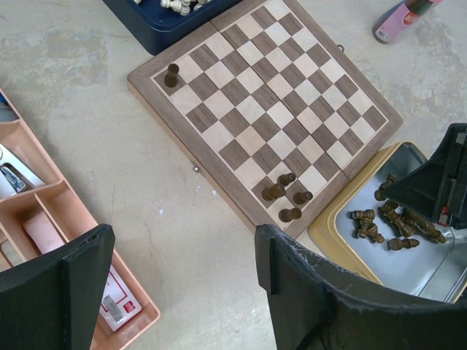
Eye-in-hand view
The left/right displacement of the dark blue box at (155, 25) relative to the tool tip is 50 mm left.
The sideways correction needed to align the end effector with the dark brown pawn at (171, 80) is 33 mm left.
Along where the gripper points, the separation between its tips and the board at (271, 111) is 264 mm.
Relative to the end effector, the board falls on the right.
